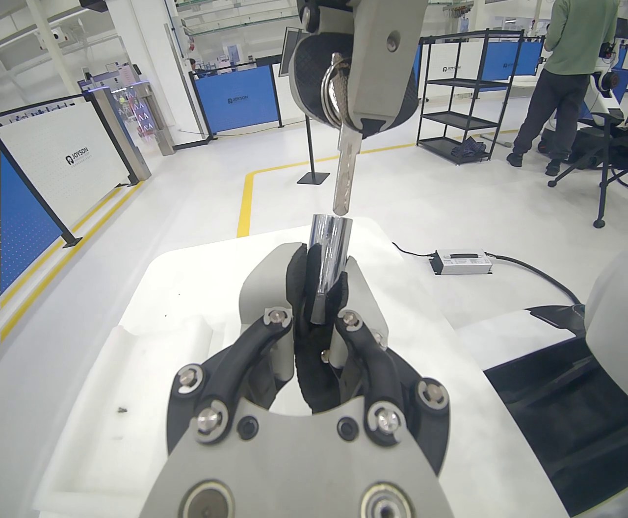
Along the viewing direction, how far away is the key at (345, 167) in meters? 0.10 m
Say the depth of the lock at (329, 259). Report lengths in meters. 0.11 m
Estimate the distance that separates the lock at (329, 259) and the key at (345, 167). Report lengths in meters. 0.04 m
Checking: how far is the spot at (94, 81) from my camera right now in meters? 3.74 m
is the grey power brick at (464, 261) further away than 0.6 m from cam Yes
